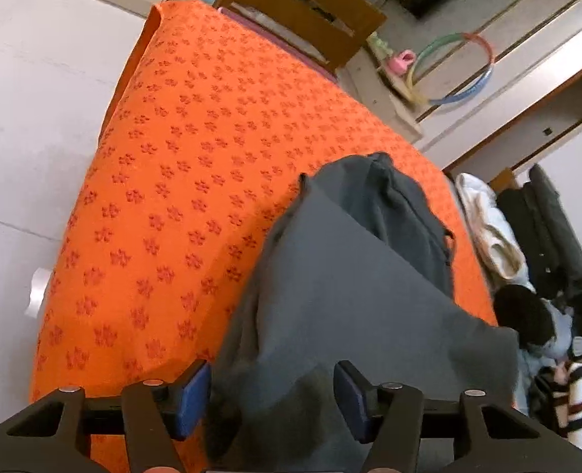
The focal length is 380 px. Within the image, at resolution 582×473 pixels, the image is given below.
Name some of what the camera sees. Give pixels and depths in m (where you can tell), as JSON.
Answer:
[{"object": "orange patterned tablecloth", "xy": [179, 177], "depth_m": 0.247}, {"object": "dark grey garment", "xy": [331, 289]}, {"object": "wooden chair", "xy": [300, 10], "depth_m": 0.883}]

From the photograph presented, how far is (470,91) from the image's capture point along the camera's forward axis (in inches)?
100.98

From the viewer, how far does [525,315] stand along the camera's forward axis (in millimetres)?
514

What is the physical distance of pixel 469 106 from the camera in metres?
2.632

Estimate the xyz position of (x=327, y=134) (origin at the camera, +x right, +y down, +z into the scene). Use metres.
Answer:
(0.045, -0.124, 0.446)

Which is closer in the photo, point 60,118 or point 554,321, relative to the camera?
point 554,321

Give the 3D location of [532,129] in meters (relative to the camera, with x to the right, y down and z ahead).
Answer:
(2.480, -1.158, 3.211)

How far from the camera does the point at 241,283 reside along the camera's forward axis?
0.237 metres

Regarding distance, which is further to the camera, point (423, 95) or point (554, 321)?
point (423, 95)

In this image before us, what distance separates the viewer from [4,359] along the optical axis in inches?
26.14

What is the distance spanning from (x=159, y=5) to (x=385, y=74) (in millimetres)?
3147

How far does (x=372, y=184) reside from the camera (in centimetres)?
32.3

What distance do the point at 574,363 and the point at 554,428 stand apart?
0.110 m

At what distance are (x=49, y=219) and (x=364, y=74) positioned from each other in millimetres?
3125

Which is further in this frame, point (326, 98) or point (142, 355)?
point (326, 98)

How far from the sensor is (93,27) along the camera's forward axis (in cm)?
149.2

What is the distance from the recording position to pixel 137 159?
230 millimetres

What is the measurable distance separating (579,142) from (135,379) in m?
1.599
